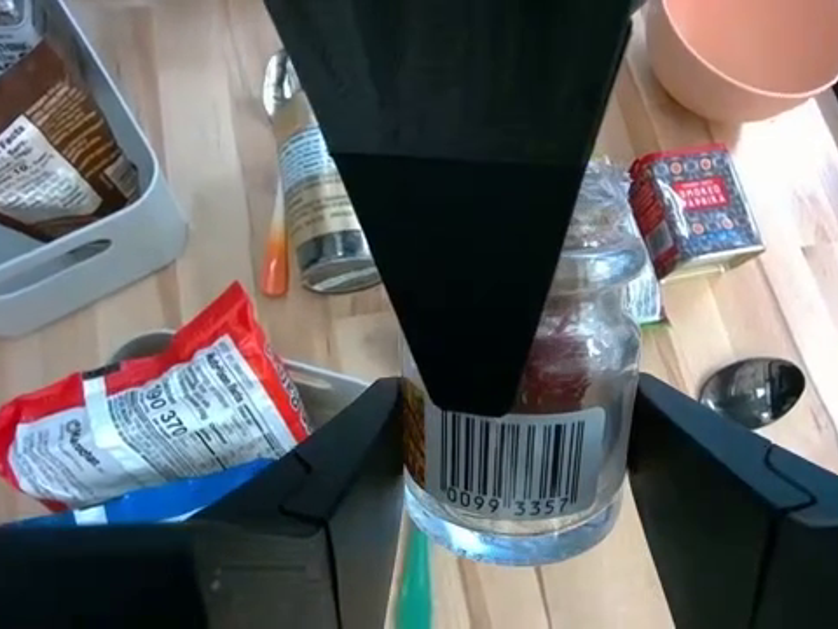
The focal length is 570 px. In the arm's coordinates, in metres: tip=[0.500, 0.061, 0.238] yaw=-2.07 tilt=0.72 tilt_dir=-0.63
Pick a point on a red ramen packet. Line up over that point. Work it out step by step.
Red ramen packet: at (152, 420)
Where the gripper would land: (524, 408)
Error right in the picture ≈ -0.121 m
Error up in the picture ≈ 0.016 m (as if seen from straight overhead; perspective puts the point's pixel below the landing spot)
Picture right, in the arm's axes = (cos(yaw), sin(yaw)) = (cos(-2.07), sin(-2.07)) = (-0.479, -0.878)
Picture up, in the arm's axes = (-sin(yaw), cos(yaw)) = (0.878, -0.479)
Move = error right · picture right + error up · picture up = -0.121 · (-0.479, -0.878) + 0.016 · (0.878, -0.479) = (0.072, 0.099) m
Target = tip + move = (0.500, 0.061) + (0.072, 0.099) = (0.572, 0.160) m
Length of the move = √(0.072² + 0.099²) = 0.122 m
Lined up to begin with (within 0.02 m)? 0.122 ≥ 0.02, so no
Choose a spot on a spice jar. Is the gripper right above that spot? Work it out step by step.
Spice jar: at (514, 477)
Where the gripper would land: (524, 408)
Error right in the picture ≈ -0.006 m
Error up in the picture ≈ -0.014 m
Picture right, in the arm's axes = (cos(yaw), sin(yaw)) = (cos(-2.07), sin(-2.07)) = (-0.479, -0.878)
Picture up, in the arm's axes = (-sin(yaw), cos(yaw)) = (0.878, -0.479)
Move = error right · picture right + error up · picture up = -0.006 · (-0.479, -0.878) + (-0.014) · (0.878, -0.479) = (-0.009, 0.012) m
Target = tip + move = (0.500, 0.061) + (-0.009, 0.012) = (0.491, 0.073) m
Length of the move = √((-0.009)² + 0.012²) = 0.015 m
Lined up (within 0.02 m)? 0.015 < 0.02, so yes
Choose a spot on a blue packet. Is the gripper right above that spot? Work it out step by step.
Blue packet: at (164, 504)
Where the gripper would land: (524, 408)
Error right in the picture ≈ -0.114 m
Error up in the picture ≈ -0.016 m
Picture right, in the arm's axes = (cos(yaw), sin(yaw)) = (cos(-2.07), sin(-2.07)) = (-0.479, -0.878)
Picture up, in the arm's axes = (-sin(yaw), cos(yaw)) = (0.878, -0.479)
Move = error right · picture right + error up · picture up = -0.114 · (-0.479, -0.878) + (-0.016) · (0.878, -0.479) = (0.041, 0.108) m
Target = tip + move = (0.500, 0.061) + (0.041, 0.108) = (0.541, 0.169) m
Length of the move = √(0.041² + 0.108²) = 0.116 m
Lined up (within 0.02 m)? 0.116 ≥ 0.02, so no
